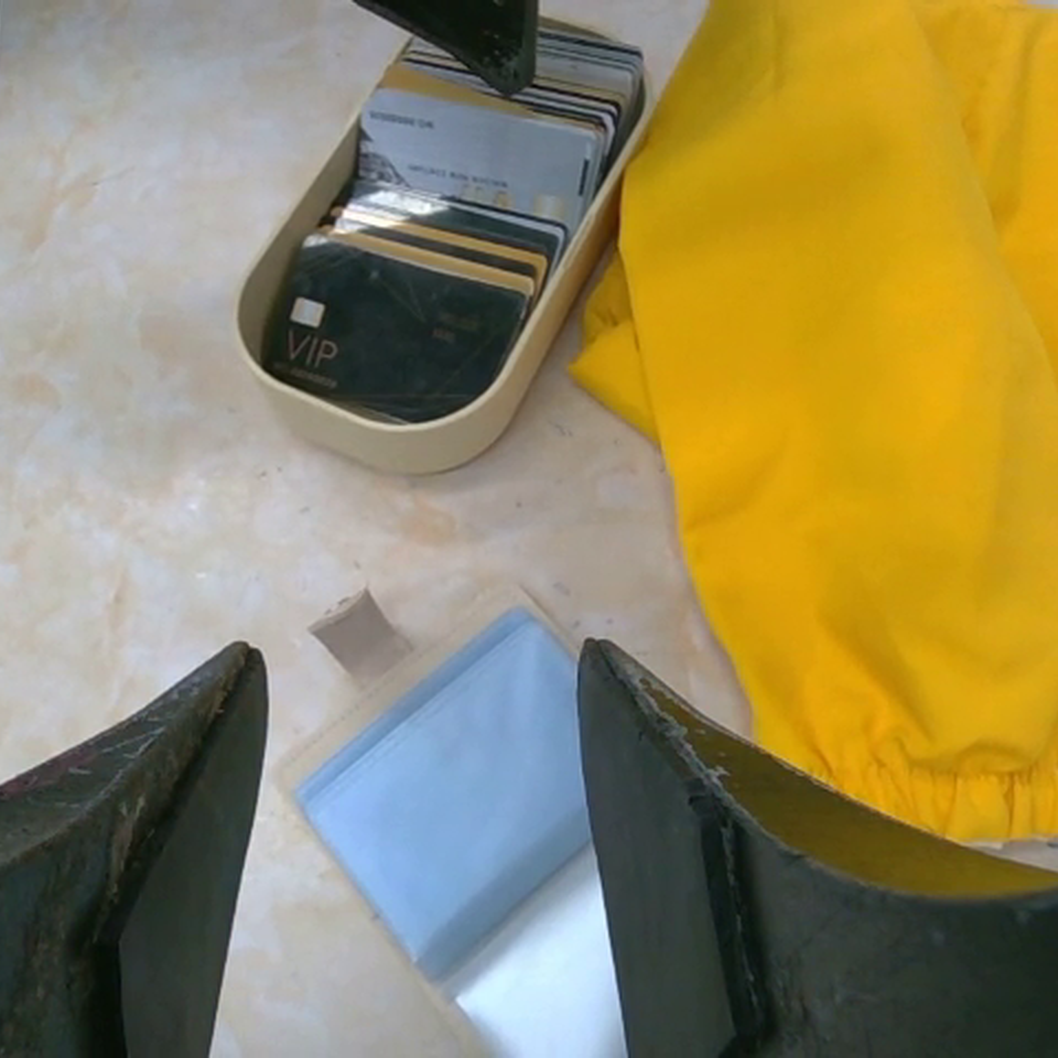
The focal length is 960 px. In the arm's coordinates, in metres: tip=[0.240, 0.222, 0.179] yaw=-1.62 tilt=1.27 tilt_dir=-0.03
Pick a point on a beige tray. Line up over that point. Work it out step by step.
Beige tray: at (435, 446)
Going straight down, the gripper lands at: (448, 798)
Offset right in the image ≈ -0.005 m
Offset up in the image ≈ 0.115 m
Image right, in the arm's axes = (cos(yaw), sin(yaw)) = (cos(-1.62), sin(-1.62)) = (-0.049, -0.999)
Image up, in the arm's axes = (-sin(yaw), cos(yaw)) = (0.999, -0.049)
Move = offset right · image right + offset up · image up = -0.005 · (-0.049, -0.999) + 0.115 · (0.999, -0.049) = (0.115, -0.001) m
Goal = tip + move = (0.240, 0.222) + (0.115, -0.001) = (0.355, 0.221) m
Distance to move = √(0.115² + (-0.001)²) = 0.115 m
Lined up before the move (within 0.02 m)? 0.115 ≥ 0.02, so no
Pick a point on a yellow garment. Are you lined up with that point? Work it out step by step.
Yellow garment: at (986, 298)
Going straight down, the gripper lands at: (448, 798)
Offset right in the image ≈ 0.162 m
Offset up in the image ≈ 0.136 m
Image right, in the arm's axes = (cos(yaw), sin(yaw)) = (cos(-1.62), sin(-1.62)) = (-0.049, -0.999)
Image up, in the arm's axes = (-sin(yaw), cos(yaw)) = (0.999, -0.049)
Move = offset right · image right + offset up · image up = 0.162 · (-0.049, -0.999) + 0.136 · (0.999, -0.049) = (0.128, -0.169) m
Goal = tip + move = (0.240, 0.222) + (0.128, -0.169) = (0.368, 0.053) m
Distance to move = √(0.128² + (-0.169)²) = 0.212 m
Lined up (within 0.02 m)? 0.212 ≥ 0.02, so no
